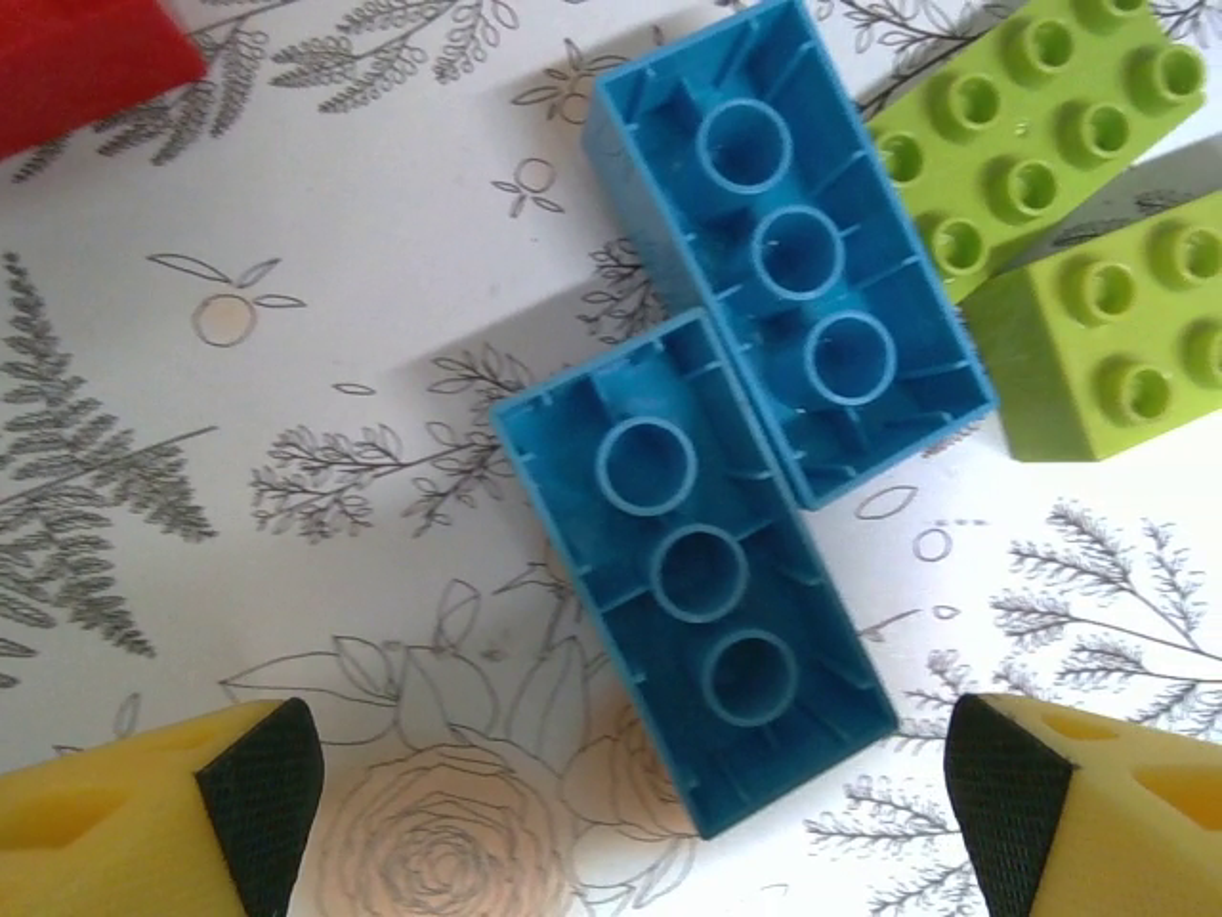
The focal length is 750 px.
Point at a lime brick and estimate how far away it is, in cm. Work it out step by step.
Location: (1066, 90)
Endpoints: (972, 47), (1091, 196)
Span in the image = √((1091 − 972)² + (196 − 47)²) = 191 px
Physical span ≈ 3.1 cm
Depth = focal length × physical span / span in the image = 750 × 3.1 / 191 = 12.2 cm
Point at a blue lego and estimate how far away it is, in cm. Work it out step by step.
Location: (642, 459)
Endpoints: (598, 623), (800, 522)
Span in the image = √((800 − 598)² + (623 − 522)²) = 226 px
Physical span ≈ 3.0 cm
Depth = focal length × physical span / span in the image = 750 × 3.0 / 226 = 10.0 cm
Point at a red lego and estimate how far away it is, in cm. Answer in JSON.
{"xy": [83, 62], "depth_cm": 9.5}
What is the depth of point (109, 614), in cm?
10.8
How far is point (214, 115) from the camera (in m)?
0.111
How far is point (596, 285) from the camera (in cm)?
11.9
